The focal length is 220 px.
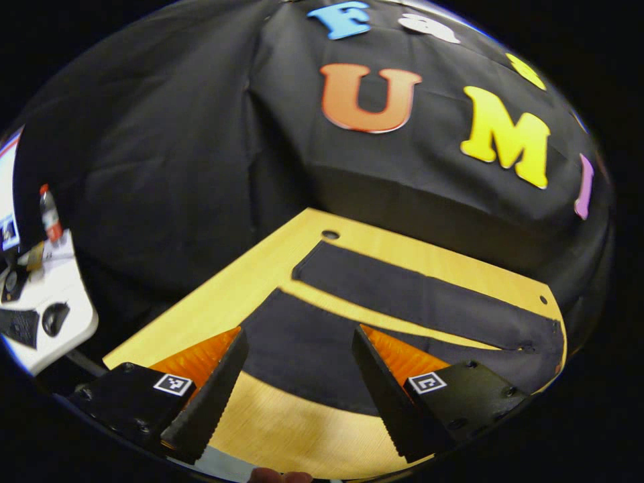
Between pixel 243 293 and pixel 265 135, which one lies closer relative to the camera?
pixel 243 293

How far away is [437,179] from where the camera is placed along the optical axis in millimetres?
553

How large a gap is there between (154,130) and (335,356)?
0.786 m

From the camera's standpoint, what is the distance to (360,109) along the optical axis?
1.714ft

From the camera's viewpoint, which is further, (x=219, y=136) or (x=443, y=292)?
(x=219, y=136)

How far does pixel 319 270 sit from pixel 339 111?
1.734 ft

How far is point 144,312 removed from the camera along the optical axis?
623mm

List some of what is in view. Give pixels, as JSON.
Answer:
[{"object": "tabletop", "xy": [278, 429]}]

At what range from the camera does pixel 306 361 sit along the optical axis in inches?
9.62

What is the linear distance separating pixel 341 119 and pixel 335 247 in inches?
17.27

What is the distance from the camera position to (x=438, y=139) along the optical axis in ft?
1.616

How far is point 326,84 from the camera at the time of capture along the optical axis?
19.64 inches

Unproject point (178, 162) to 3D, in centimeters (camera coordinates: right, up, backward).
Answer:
(-45.1, 29.0, -52.9)

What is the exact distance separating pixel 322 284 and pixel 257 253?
0.565ft

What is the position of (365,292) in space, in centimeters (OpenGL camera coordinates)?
(8.5, -11.0, -39.3)

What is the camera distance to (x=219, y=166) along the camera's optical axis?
0.635m

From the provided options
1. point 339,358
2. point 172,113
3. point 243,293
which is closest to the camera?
point 339,358

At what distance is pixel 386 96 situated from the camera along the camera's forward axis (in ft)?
1.568
